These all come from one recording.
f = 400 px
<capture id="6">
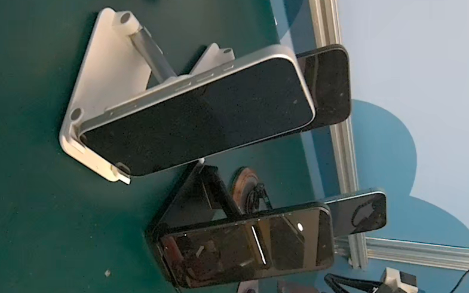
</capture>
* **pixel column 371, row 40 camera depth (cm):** 66
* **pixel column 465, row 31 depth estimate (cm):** 61
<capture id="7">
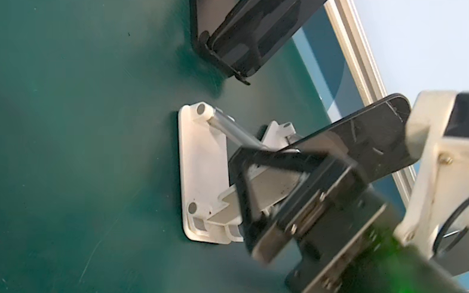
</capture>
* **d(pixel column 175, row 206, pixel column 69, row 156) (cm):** 10
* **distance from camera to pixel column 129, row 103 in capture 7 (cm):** 30
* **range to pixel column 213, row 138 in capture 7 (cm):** 36
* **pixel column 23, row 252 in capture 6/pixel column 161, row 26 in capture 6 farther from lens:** pixel column 161, row 26 in capture 6
